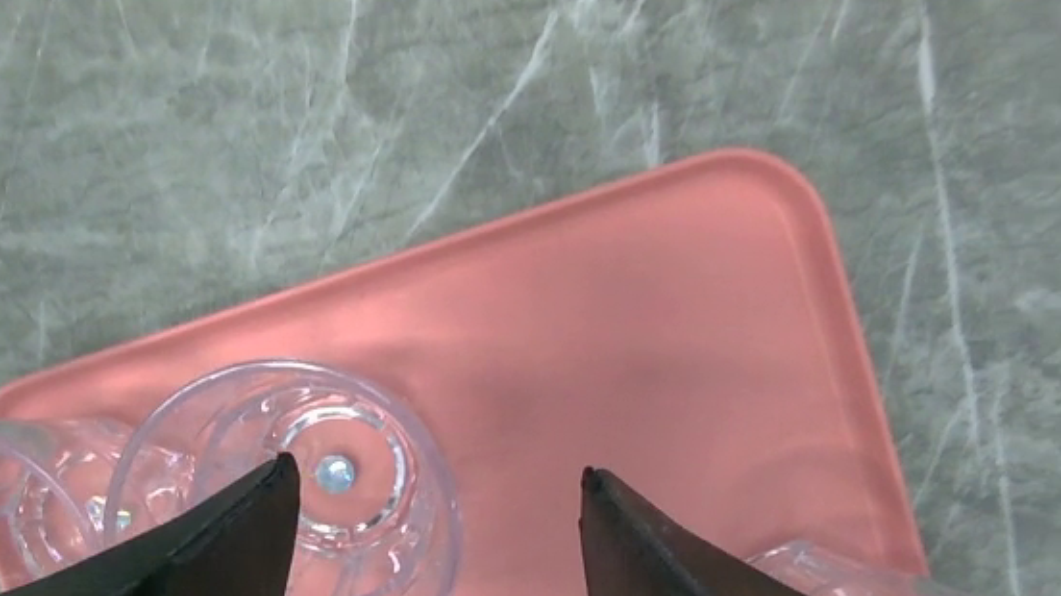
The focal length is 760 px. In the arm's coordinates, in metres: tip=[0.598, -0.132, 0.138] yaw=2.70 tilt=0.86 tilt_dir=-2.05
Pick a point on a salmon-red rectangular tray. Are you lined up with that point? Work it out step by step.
Salmon-red rectangular tray: at (652, 327)
Spot straight below the gripper: (440, 434)
Gap right in the picture ≈ 0.073 m
Gap up in the picture ≈ 0.038 m
Picture right, in the arm's axes = (cos(yaw), sin(yaw)) = (cos(2.70), sin(2.70)) = (-0.904, 0.427)
Picture up, in the arm's axes = (-sin(yaw), cos(yaw)) = (-0.427, -0.904)
Move = gap right × picture right + gap up × picture up = 0.073 × (-0.904, 0.427) + 0.038 × (-0.427, -0.904) = (-0.082, -0.003) m
Goal = tip + move = (0.598, -0.132) + (-0.082, -0.003) = (0.516, -0.135) m
Length of the move = √((-0.082)² + (-0.003)²) = 0.082 m
Lined up (within 0.02 m)? 0.082 ≥ 0.02, so no
